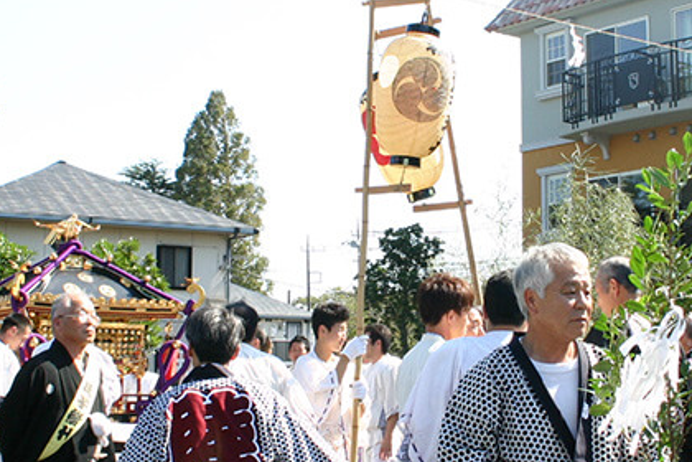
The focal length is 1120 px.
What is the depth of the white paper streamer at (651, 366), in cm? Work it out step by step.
Edge pixels: (680, 308), (628, 442)
Actual size ≈ 39.8 cm
Apparent size = √((680 − 628)² + (442 − 308)²) = 144 px
Distance = focal length × actual size / apparent size = 1120 × 39.8 / 144 = 309.6 cm
